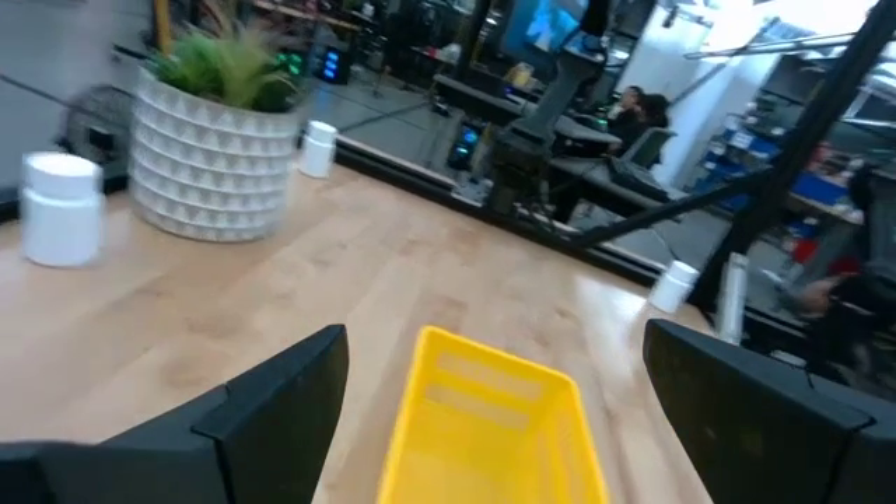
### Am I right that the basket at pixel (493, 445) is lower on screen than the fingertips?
yes

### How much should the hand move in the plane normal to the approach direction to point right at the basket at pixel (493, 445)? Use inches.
right 0.7, down 6.9

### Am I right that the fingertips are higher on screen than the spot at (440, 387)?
yes

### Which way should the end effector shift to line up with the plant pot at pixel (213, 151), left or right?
left

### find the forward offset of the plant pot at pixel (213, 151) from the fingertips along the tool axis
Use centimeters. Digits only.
27.6

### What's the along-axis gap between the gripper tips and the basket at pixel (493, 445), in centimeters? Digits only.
15.3

